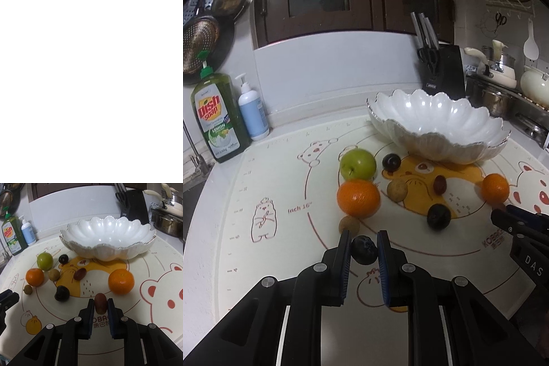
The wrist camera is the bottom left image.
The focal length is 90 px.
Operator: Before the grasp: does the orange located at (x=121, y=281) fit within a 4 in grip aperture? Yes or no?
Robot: yes
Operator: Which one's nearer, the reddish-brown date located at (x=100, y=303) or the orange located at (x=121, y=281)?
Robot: reddish-brown date
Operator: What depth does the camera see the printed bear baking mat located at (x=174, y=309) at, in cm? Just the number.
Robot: 12.7
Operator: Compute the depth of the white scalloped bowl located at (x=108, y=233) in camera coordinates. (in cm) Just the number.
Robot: 33.9
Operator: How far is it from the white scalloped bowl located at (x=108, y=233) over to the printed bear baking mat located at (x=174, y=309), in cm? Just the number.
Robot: 33.2
